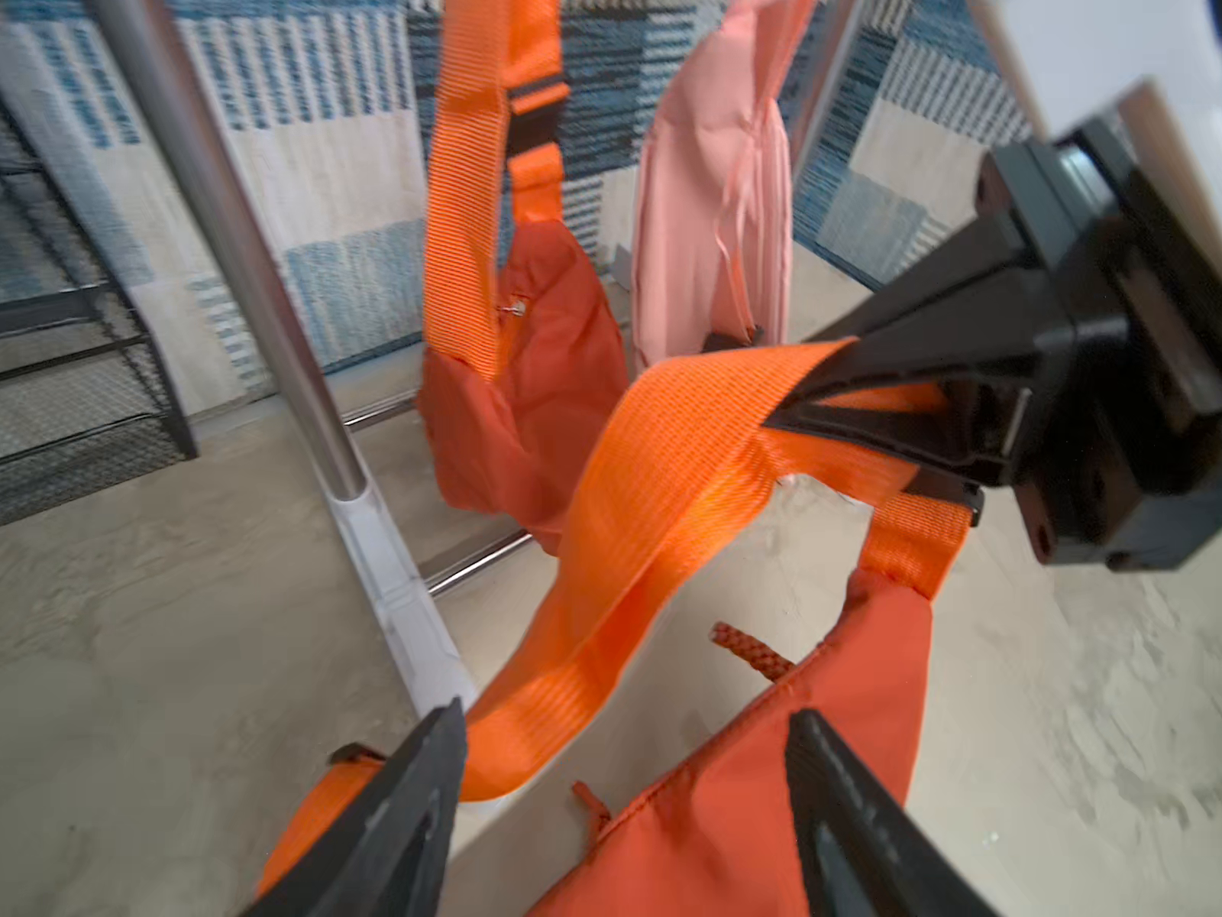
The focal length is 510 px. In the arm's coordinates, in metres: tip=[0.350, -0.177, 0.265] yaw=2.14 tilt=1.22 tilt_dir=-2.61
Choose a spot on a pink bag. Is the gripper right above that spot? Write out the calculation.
Pink bag: at (712, 234)
Spot straight below the gripper: (580, 881)
Offset right in the image: about 0.073 m
Offset up in the image: about 0.361 m
Image right, in the arm's axes = (cos(yaw), sin(yaw)) = (cos(2.14), sin(2.14)) = (-0.539, 0.842)
Image up, in the arm's axes = (-sin(yaw), cos(yaw)) = (-0.842, -0.539)
Move = offset right * image right + offset up * image up = 0.073 * (-0.539, 0.842) + 0.361 * (-0.842, -0.539) = (-0.343, -0.133) m
Goal = tip + move = (0.350, -0.177) + (-0.343, -0.133) = (0.007, -0.310) m
Distance to move = sqrt((-0.343)^2 + (-0.133)^2) = 0.368 m
Lined up (within 0.02 m)? 0.368 >= 0.02, so no
